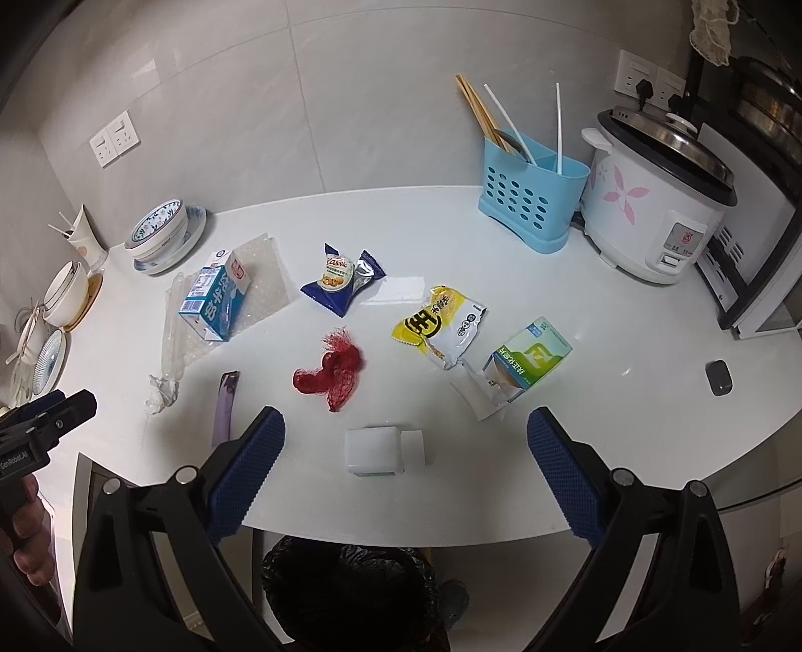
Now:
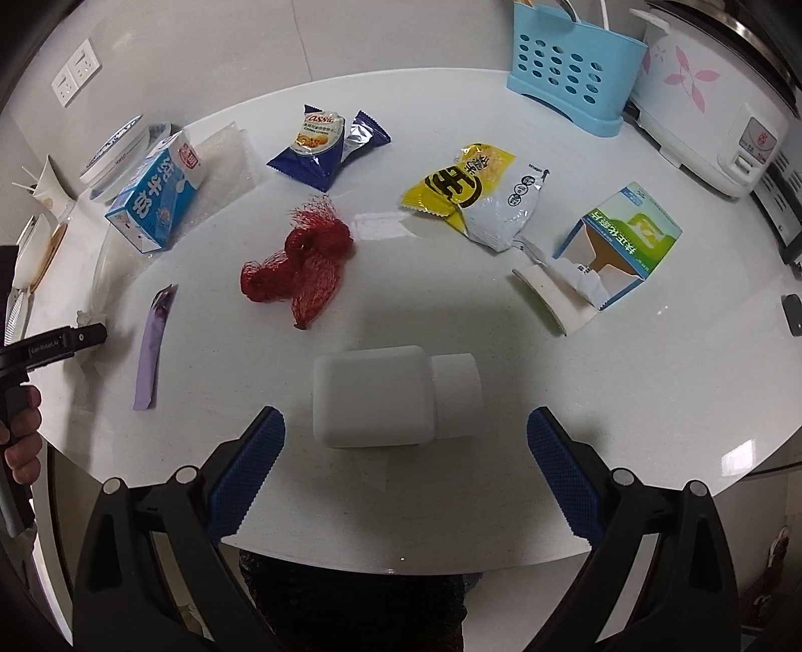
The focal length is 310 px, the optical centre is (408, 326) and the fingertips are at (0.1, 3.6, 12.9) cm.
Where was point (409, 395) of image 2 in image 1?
[388, 450]
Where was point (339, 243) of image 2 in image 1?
[353, 362]
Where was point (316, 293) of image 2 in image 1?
[341, 391]
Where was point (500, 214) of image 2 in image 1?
[451, 341]
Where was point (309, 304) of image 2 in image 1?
[337, 397]
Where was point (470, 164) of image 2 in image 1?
[434, 306]
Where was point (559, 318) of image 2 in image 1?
[475, 411]
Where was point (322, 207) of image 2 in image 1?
[342, 338]
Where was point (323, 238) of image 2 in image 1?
[344, 358]
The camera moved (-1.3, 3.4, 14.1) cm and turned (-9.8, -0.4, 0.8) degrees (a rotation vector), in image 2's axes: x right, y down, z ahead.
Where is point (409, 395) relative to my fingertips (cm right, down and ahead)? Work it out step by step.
Match in image 1: (388, 450)
Lens distortion: too large to triangulate
Estimated depth ≈ 11.5 cm
Right of the camera = (x - centre x) · depth / focal length = (409 - 408) · 11.5 / 310 = 0.0 cm
Down from the camera = (y - centre y) · depth / focal length = (395 - 326) · 11.5 / 310 = 2.6 cm
From the fingertips = (right, down, depth) - fingertips = (0.0, 2.6, 11.5) - (0.1, 3.6, 12.9) = (-0.1, -1.0, -1.4) cm
If I closed now, would that point be between the fingertips? maybe
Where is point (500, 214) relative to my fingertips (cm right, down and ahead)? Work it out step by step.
Match in image 1: (451, 341)
Lens distortion: too large to triangulate
Estimated depth ≈ 19.1 cm
Right of the camera ≈ 6.1 cm
Down from the camera ≈ -7.5 cm
From the fingertips = (right, down, depth) - fingertips = (6.1, -7.5, 19.1) - (0.1, 3.6, 12.9) = (6.0, -11.1, 6.2) cm
If I closed now, would that point be between the fingertips? no
